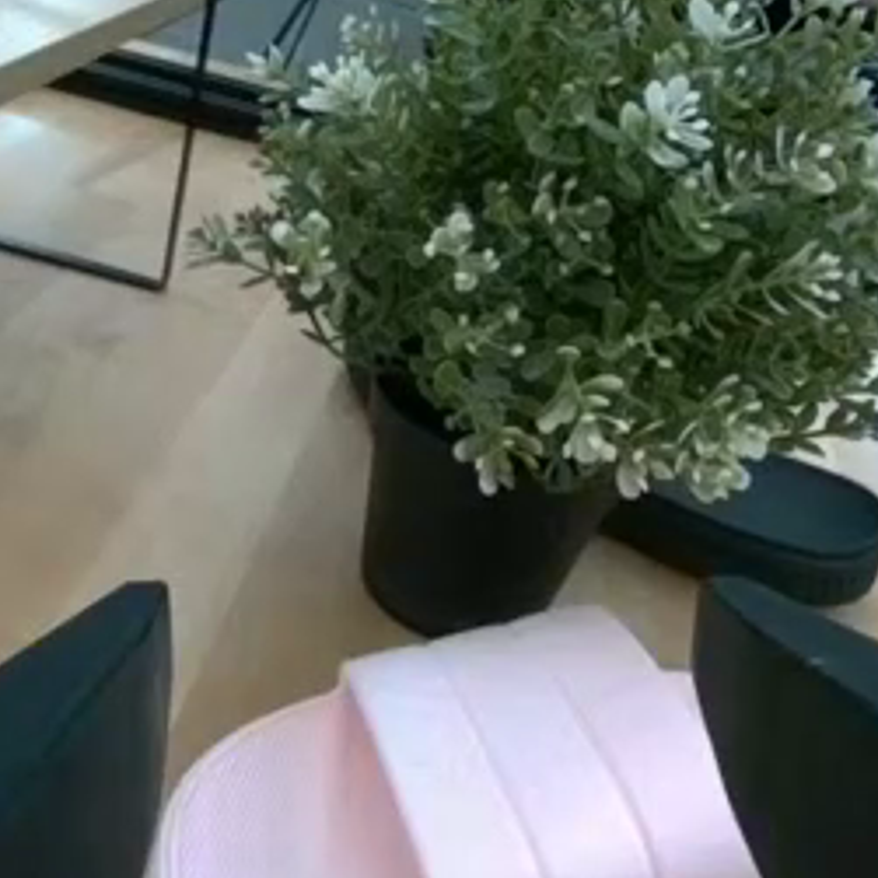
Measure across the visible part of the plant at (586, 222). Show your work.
Actual size ≈ 15.1 cm
Opposite edges: (332, 354), (867, 78)
Apparent size = √((867 - 332)² + (354 - 78)²) = 602 px
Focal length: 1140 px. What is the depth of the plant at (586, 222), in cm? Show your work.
Depth = focal length · actual size / apparent size = 1140 · 15.1 / 602 = 28.6 cm
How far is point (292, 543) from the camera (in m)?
0.39
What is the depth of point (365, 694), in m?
0.27
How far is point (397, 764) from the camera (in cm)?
25.3
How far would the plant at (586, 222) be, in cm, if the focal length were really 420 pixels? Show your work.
Depth = focal length · actual size / apparent size = 420 · 15.1 / 602 = 10.5 cm
